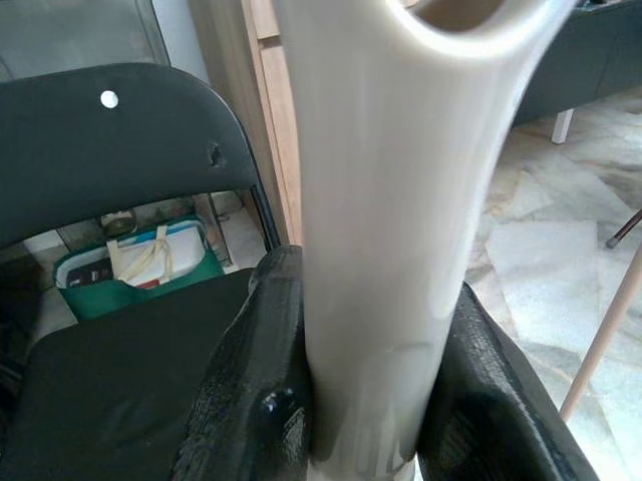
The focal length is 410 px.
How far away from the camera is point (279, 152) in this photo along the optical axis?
929mm

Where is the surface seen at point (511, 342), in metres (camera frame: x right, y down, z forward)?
(0.030, 0.016, 0.065)

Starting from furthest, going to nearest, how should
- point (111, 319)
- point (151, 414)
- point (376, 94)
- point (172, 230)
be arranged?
point (172, 230) → point (111, 319) → point (151, 414) → point (376, 94)

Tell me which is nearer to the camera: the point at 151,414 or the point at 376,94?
the point at 376,94

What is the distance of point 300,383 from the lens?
2.25 inches

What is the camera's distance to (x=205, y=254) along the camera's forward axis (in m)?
0.982

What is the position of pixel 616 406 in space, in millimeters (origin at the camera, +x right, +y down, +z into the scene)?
(629, 350, 864)

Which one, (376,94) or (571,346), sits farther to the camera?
(571,346)

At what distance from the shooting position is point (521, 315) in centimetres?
106.4

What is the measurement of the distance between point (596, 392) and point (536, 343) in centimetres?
15.5

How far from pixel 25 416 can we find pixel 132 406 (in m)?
0.148

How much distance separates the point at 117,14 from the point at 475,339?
129.4 centimetres

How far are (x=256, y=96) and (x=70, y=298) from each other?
0.603 metres

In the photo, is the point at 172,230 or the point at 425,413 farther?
the point at 172,230

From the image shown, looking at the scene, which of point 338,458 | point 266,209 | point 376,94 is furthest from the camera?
point 266,209

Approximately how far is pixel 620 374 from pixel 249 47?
107.8 centimetres

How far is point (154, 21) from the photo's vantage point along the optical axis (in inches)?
34.84

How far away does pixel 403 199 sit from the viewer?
5.3 centimetres

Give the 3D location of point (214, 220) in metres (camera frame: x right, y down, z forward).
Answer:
(-0.323, -0.067, 1.163)

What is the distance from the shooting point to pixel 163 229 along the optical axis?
3.465 ft

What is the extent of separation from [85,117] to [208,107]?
0.160m

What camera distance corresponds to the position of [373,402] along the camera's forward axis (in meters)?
0.060

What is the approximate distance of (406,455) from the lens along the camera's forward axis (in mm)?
69
